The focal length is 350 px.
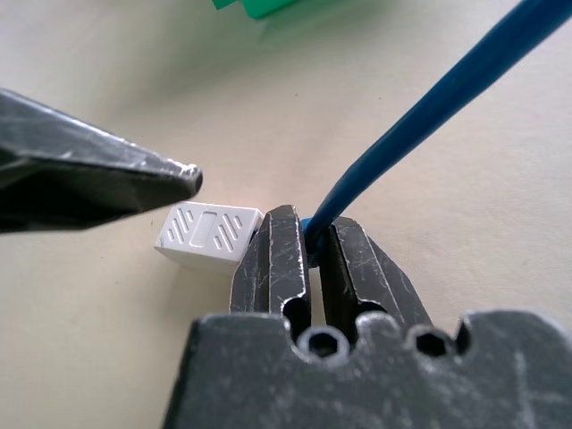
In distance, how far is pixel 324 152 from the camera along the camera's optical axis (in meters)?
0.14

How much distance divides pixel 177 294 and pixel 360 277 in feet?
0.32

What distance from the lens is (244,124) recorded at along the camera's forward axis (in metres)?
0.17

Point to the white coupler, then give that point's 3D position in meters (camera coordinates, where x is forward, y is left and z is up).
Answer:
(209,234), at (0.124, 0.025, -0.007)

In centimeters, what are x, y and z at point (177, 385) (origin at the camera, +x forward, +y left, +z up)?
(4.5, 1.3, -2.2)

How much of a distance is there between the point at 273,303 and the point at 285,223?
2.5 centimetres

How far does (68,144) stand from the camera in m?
0.06

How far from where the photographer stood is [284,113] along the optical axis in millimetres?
160

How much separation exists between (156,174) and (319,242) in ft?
0.13

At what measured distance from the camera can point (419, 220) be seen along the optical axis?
0.11 meters

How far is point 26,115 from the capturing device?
5.9 cm

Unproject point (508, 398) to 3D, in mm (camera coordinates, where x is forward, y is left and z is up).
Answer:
(43, -28, -23)

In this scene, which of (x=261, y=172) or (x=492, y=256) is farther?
(x=261, y=172)

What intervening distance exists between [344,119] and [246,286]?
0.10 m

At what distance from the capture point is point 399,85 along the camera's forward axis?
0.14 metres

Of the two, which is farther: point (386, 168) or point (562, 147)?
point (562, 147)

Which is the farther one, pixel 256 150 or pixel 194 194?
pixel 256 150

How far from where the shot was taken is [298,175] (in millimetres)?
141
